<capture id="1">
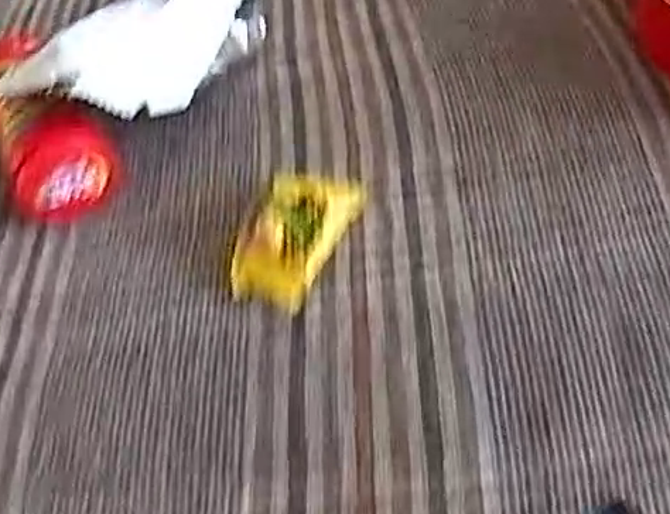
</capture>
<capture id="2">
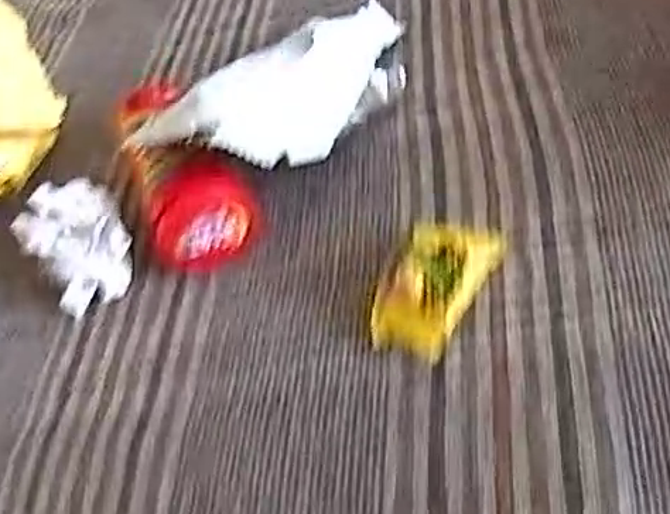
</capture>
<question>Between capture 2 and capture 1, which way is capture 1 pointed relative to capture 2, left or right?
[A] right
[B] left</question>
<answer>A</answer>
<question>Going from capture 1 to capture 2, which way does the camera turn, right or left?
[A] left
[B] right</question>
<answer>A</answer>
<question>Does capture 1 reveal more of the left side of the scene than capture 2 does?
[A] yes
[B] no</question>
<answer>B</answer>
